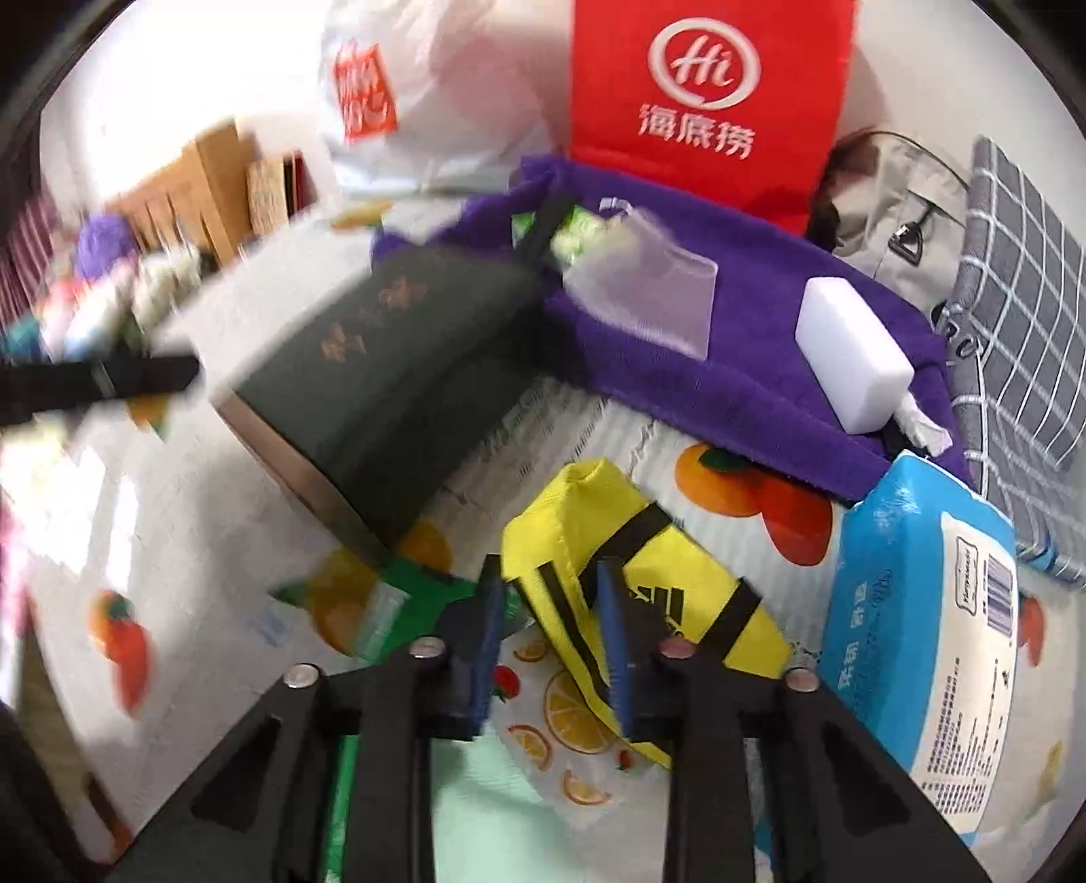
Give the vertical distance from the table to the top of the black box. ~2.5 inches
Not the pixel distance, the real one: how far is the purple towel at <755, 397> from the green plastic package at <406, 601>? ~6.3 inches
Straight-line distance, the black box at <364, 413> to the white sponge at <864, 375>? ~8.5 inches
